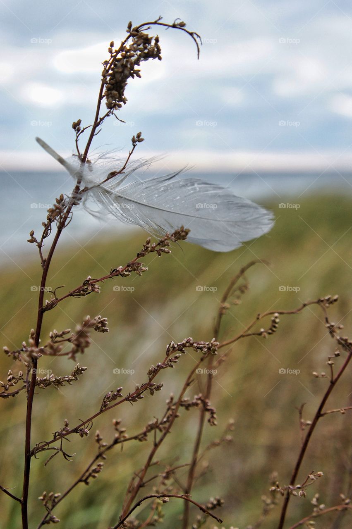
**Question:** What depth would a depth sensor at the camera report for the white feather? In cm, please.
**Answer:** Around 23.2 centimetres

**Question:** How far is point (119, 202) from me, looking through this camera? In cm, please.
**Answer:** Around 22.9 centimetres

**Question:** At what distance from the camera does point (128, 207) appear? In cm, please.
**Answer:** Around 22.8 centimetres

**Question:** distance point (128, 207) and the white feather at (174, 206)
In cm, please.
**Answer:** Around 1.9 centimetres

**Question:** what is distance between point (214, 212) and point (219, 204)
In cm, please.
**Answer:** Around 0.4 centimetres

